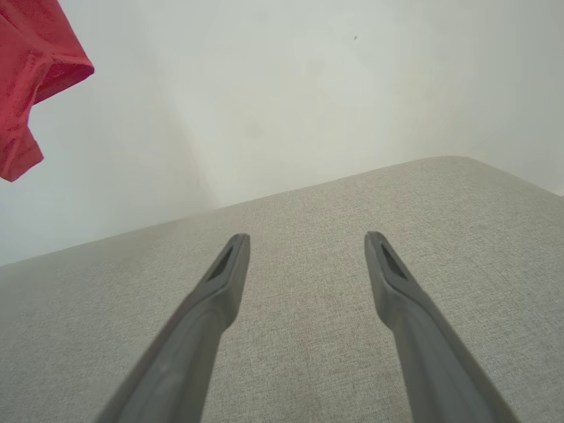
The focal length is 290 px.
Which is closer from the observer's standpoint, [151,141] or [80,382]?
[80,382]

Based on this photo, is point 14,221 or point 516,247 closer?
point 516,247

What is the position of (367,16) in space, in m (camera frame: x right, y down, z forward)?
(0.159, -0.361, 0.539)

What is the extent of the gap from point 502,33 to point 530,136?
0.790ft

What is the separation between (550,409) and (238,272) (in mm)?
180

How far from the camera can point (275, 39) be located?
557 mm

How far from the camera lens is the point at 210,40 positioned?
21.99 inches

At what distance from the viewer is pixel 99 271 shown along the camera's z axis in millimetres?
375

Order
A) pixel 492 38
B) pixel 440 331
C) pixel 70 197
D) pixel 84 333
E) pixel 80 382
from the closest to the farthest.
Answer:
pixel 440 331 < pixel 80 382 < pixel 84 333 < pixel 492 38 < pixel 70 197

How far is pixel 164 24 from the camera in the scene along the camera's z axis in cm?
54.9

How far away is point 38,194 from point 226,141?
41.6 cm

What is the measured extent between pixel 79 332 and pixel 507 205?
1.496 ft

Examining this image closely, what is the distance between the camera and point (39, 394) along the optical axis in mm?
227

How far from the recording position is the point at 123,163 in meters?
0.639

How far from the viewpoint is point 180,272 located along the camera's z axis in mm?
322

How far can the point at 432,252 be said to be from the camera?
25.2 centimetres

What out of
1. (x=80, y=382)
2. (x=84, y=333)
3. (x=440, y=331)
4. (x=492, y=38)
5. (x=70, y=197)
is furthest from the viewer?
(x=70, y=197)

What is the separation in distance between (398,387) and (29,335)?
0.345m

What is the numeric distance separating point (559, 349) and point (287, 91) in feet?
1.867

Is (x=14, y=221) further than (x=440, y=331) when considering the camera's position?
Yes

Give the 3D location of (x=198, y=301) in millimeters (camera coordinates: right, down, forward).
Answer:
(-23, 25, 81)

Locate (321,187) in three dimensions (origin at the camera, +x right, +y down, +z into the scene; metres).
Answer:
(0.065, -0.038, 0.465)

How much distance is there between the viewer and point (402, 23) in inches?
21.34
